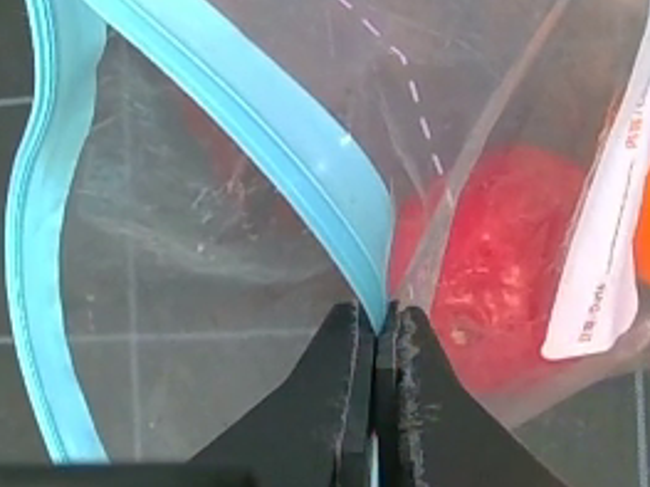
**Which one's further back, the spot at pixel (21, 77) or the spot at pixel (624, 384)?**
spot at pixel (21, 77)

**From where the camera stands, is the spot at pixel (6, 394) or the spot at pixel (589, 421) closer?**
spot at pixel (589, 421)

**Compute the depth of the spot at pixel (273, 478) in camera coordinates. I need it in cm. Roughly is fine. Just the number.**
8

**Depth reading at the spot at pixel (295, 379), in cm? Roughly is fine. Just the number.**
11

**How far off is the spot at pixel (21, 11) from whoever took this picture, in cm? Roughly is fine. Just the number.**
45

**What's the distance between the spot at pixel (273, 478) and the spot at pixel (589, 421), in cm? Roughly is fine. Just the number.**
31

